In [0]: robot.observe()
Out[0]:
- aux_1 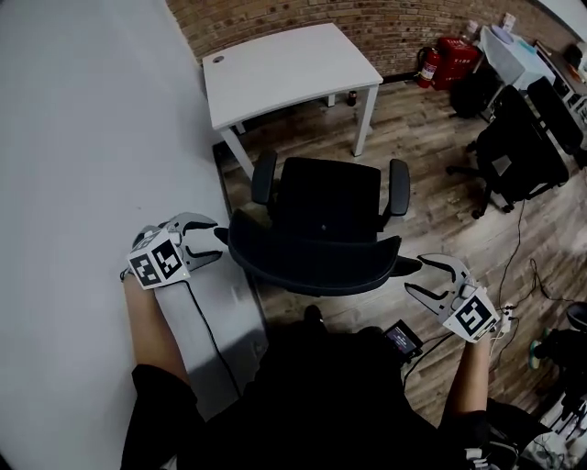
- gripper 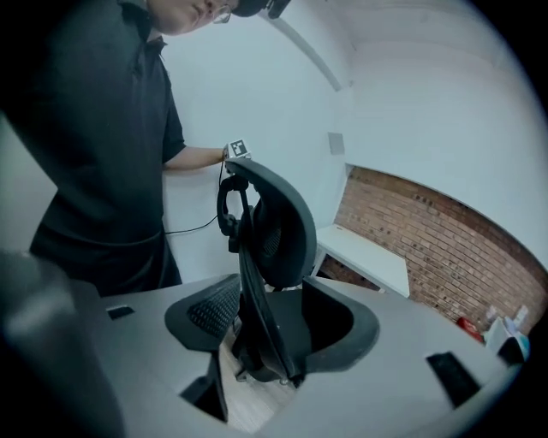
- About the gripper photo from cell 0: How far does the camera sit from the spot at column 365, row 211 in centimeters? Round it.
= 117
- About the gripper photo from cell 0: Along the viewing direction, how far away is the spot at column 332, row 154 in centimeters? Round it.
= 116
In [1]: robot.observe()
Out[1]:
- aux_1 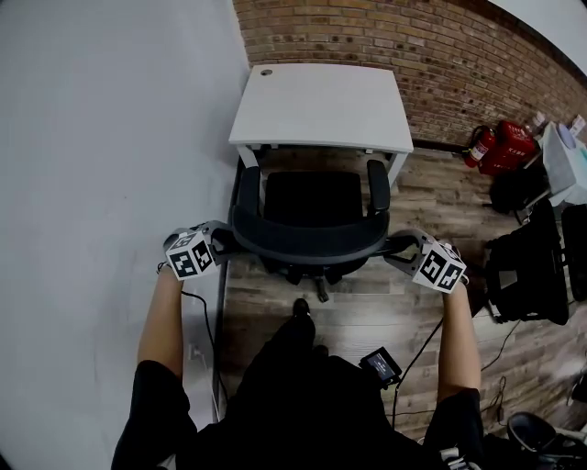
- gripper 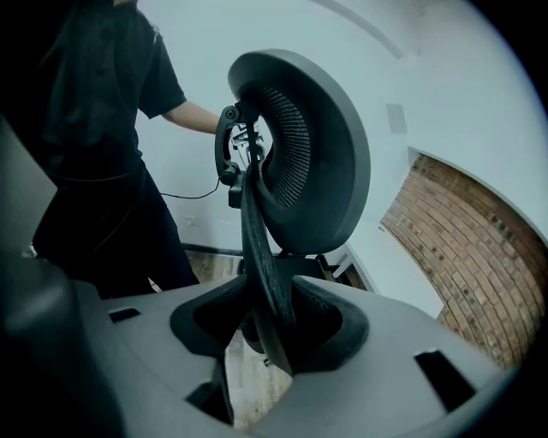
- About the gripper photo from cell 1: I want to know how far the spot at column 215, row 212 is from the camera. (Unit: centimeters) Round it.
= 92
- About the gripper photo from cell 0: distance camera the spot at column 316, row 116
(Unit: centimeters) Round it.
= 88
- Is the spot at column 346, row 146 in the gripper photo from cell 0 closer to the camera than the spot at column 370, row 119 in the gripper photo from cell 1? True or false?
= False.
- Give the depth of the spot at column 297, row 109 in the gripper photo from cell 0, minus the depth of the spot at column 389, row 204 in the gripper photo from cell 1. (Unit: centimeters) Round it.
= -16
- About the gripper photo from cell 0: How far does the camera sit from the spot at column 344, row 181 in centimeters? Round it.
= 128
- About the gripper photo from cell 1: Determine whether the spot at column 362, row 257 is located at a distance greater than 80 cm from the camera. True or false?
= False.
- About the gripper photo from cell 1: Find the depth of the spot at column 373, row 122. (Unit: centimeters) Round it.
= 68
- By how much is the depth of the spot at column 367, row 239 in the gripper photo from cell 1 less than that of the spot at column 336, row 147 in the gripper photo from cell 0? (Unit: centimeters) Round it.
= 41
